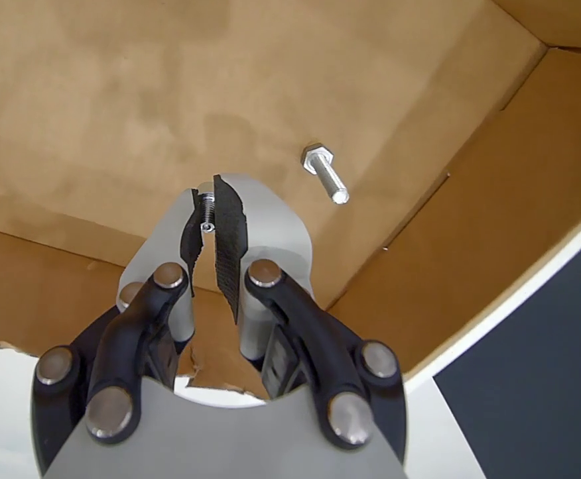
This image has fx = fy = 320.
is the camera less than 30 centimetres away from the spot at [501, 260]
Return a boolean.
True
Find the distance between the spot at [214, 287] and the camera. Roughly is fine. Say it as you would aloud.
Twenty centimetres.
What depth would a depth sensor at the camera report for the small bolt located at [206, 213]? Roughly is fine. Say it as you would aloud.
Twelve centimetres.
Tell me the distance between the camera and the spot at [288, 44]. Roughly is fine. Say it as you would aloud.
Twelve centimetres.
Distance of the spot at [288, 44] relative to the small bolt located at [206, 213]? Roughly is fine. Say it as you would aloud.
Eight centimetres.
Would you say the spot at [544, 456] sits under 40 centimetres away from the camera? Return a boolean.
False
